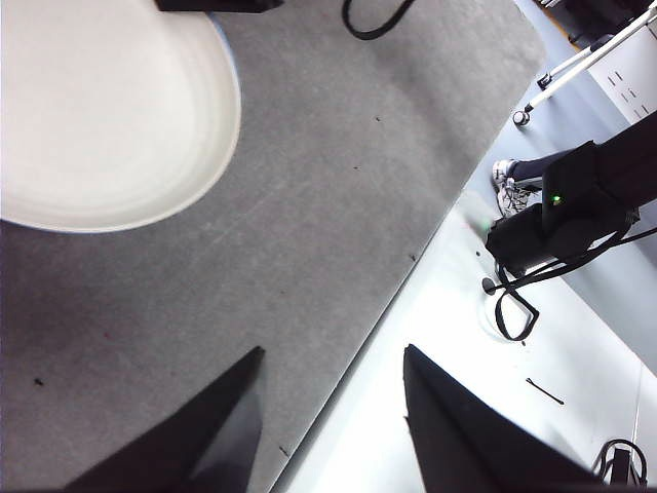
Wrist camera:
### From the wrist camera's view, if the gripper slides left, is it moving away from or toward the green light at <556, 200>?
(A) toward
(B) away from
(B)

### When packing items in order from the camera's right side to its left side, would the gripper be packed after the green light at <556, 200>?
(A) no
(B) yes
(B)

